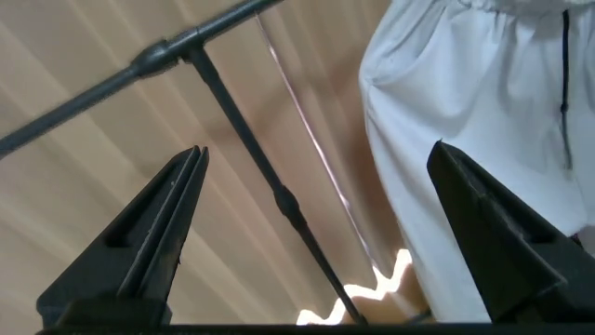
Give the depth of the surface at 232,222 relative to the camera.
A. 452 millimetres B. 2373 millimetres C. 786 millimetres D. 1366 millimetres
C. 786 millimetres
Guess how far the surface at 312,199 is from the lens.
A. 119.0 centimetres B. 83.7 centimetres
B. 83.7 centimetres
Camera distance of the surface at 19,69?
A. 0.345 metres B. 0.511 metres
B. 0.511 metres
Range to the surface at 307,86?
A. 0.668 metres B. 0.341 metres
A. 0.668 metres
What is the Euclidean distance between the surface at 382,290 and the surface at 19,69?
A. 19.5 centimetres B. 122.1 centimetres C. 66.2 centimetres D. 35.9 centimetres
B. 122.1 centimetres
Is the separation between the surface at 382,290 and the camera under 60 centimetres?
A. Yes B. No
B. No
